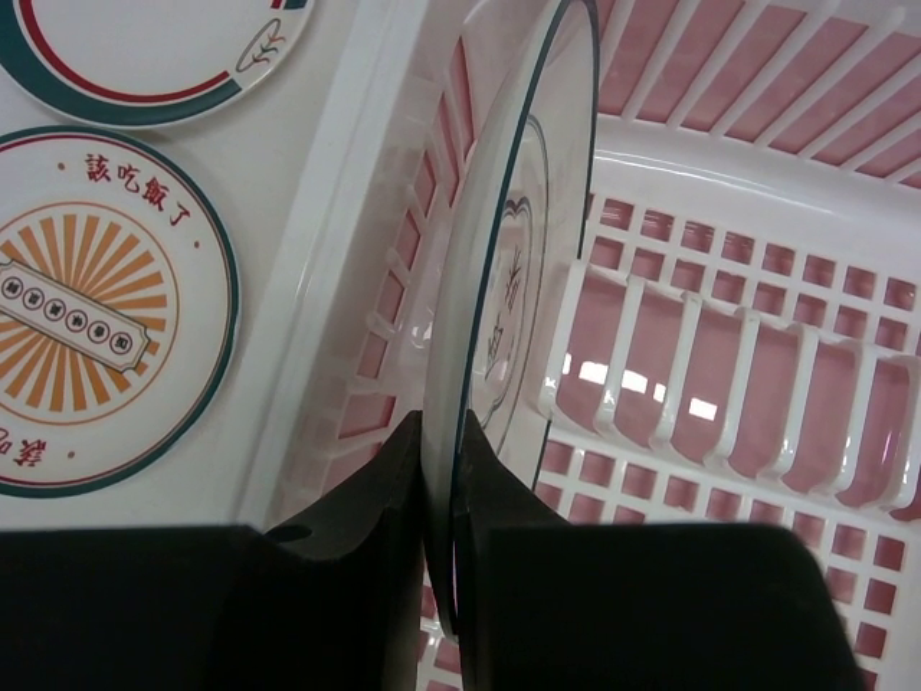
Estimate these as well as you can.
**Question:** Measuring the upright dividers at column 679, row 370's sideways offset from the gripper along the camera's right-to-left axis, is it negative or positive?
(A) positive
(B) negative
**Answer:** B

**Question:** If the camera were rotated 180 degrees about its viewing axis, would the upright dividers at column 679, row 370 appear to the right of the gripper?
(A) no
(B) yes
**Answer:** A

